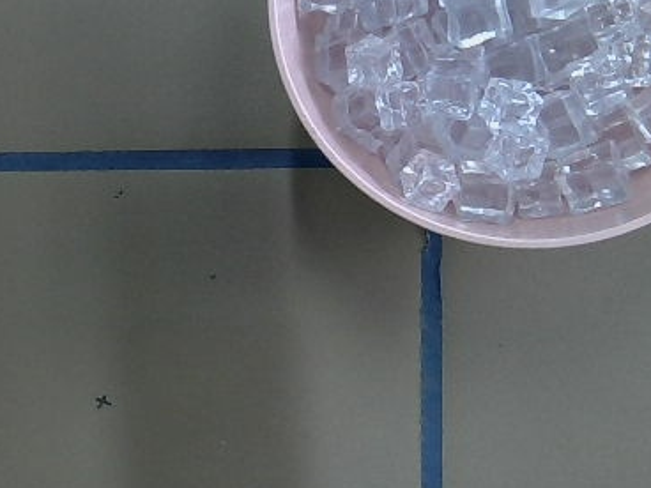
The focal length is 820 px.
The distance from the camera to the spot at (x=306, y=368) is 16.4 in.
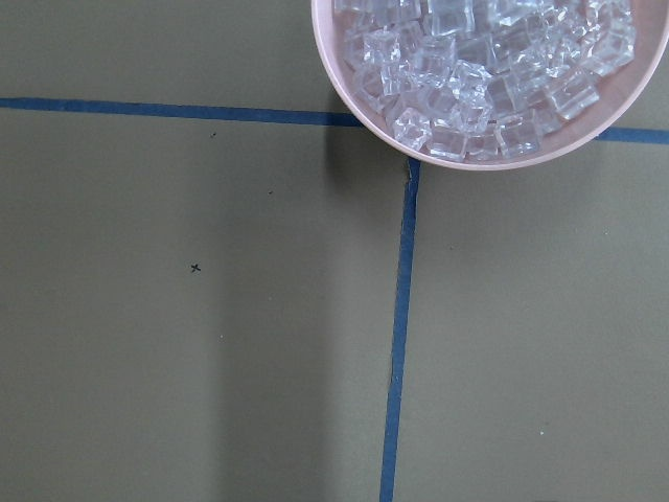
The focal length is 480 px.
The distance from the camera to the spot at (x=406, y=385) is 14.9 in.
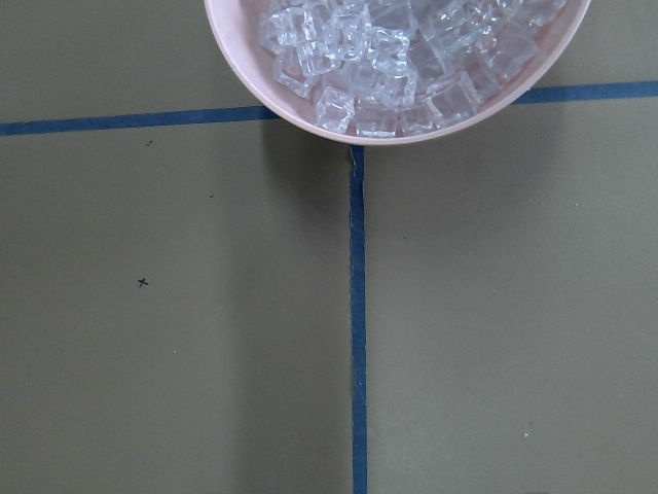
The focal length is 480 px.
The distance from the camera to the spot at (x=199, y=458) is 14.3 in.
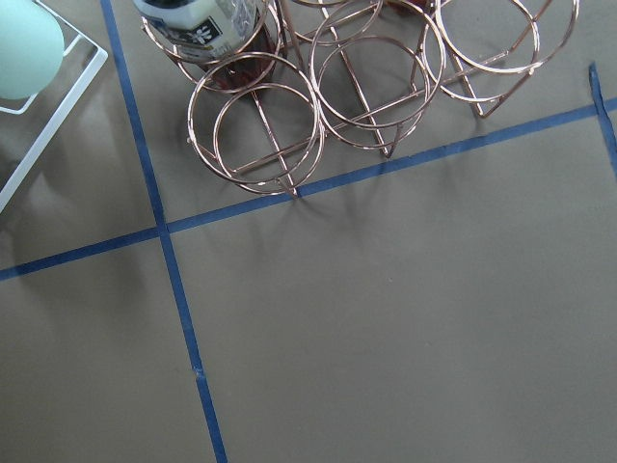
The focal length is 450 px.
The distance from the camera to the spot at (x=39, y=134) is 16.6 in.
